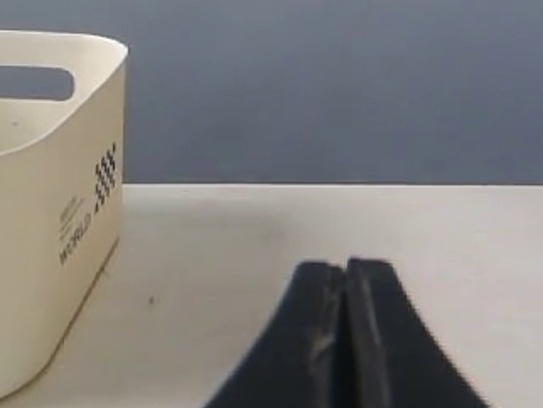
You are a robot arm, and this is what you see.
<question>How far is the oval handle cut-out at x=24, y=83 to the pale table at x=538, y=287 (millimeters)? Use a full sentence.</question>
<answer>The vector from the oval handle cut-out at x=24, y=83 to the pale table at x=538, y=287 has a length of 587 millimeters.</answer>
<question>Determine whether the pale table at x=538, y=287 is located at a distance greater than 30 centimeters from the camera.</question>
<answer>Yes</answer>
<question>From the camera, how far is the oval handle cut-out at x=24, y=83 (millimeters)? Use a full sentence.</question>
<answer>The distance between the lens and the oval handle cut-out at x=24, y=83 is 906 millimeters.</answer>
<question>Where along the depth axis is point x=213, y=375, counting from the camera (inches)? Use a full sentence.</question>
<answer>Along the camera's viewing axis, point x=213, y=375 is 19.5 inches out.</answer>
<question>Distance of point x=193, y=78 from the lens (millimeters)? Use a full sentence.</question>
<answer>Point x=193, y=78 has a depth from the camera of 965 millimeters.</answer>
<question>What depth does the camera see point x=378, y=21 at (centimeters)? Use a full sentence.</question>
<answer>The distance between the lens and point x=378, y=21 is 93.0 centimeters.</answer>
